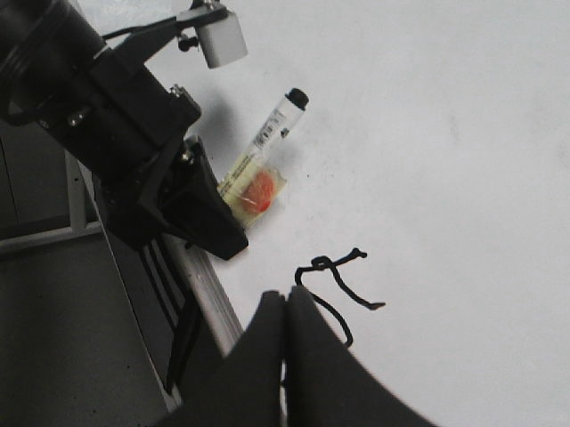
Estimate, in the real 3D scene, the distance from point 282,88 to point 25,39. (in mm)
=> around 184 millimeters
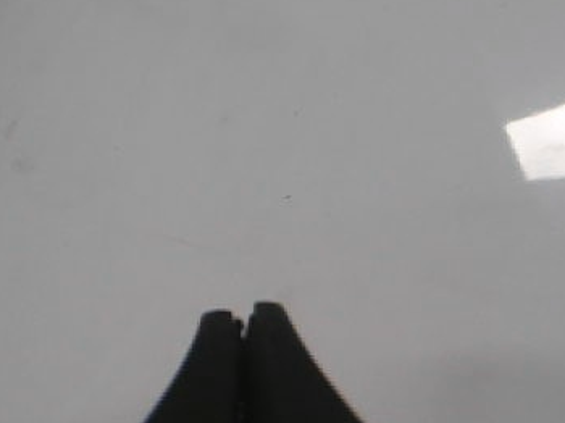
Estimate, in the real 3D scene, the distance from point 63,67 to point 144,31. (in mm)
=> around 50 millimeters
